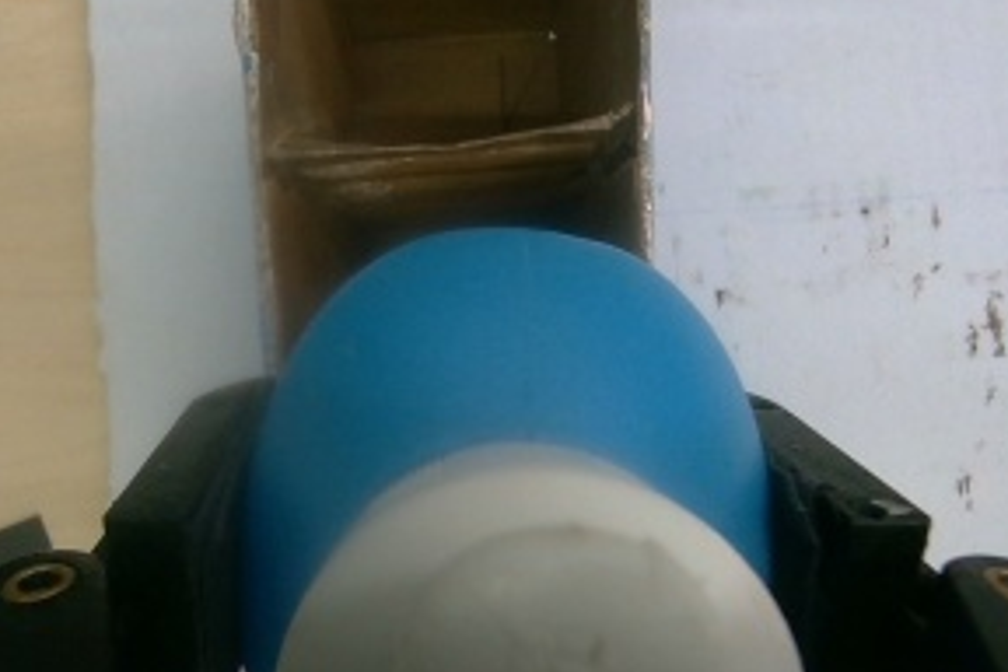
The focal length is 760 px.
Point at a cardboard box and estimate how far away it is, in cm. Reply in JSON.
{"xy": [449, 113], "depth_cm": 35.9}
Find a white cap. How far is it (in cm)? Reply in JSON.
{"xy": [540, 652], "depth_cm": 5.6}
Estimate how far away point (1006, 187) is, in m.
0.347
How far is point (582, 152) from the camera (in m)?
0.219
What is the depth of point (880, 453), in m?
0.358
